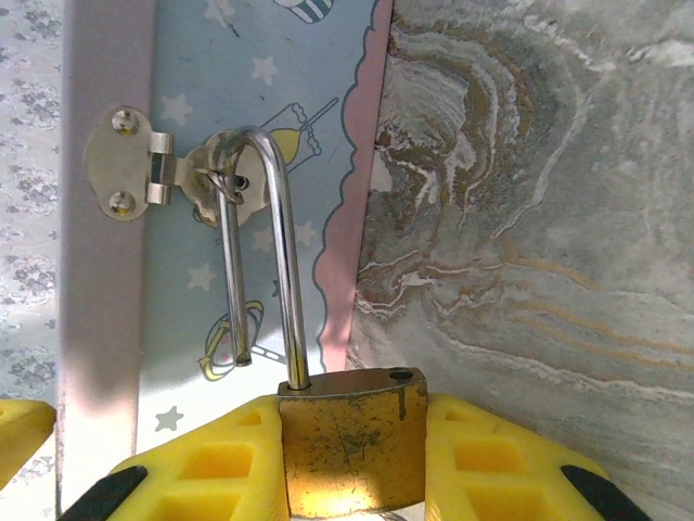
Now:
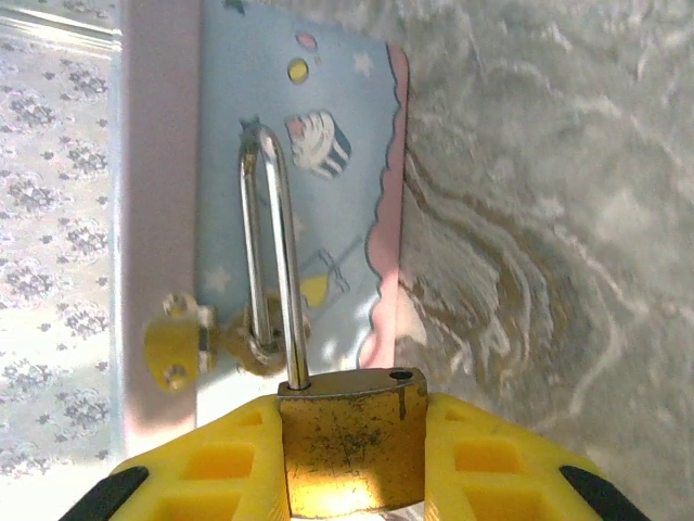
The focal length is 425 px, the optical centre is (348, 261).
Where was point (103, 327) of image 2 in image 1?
[56, 282]
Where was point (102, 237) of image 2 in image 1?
[58, 188]
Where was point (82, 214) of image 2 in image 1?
[36, 162]
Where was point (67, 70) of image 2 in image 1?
[23, 7]
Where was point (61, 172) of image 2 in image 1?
[13, 115]
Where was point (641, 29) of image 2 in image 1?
out of view
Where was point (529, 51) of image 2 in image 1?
out of view
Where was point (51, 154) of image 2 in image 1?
[2, 96]
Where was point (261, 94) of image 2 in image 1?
out of view
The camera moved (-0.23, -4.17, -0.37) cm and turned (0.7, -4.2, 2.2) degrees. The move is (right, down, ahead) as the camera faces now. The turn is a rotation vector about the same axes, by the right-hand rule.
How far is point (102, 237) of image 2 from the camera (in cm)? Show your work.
In image 1: (58, 188)
Lens distortion: small
Without the rotation = (58, 188) rotated by (-0.7, 4.2, -2.2) degrees = (100, 207)
Shift in y = 207 - 237 = -30 px
Pixels from centre = 207 - 261 = -54 px
Depth = (focal length × move down - pixels from centre × move ahead) / shift = (425 × (-4.17) - (-54) × (-0.37)) / (-30) = (-1772.25 - 19.98) / (-30) = -1792.23 / (-30) = 59.7 cm
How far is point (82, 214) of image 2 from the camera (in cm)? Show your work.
In image 1: (36, 162)
Lens distortion: small
Without the rotation = (36, 162) rotated by (-0.7, 4.2, -2.2) degrees = (79, 183)
Shift in y = 183 - 214 = -31 px
Pixels from centre = 183 - 261 = -78 px
Depth = (focal length × move down - pixels from centre × move ahead) / shift = (425 × (-4.17) - (-78) × (-0.37)) / (-31) = (-1772.25 - 28.86) / (-31) = -1801.11 / (-31) = 58.1 cm
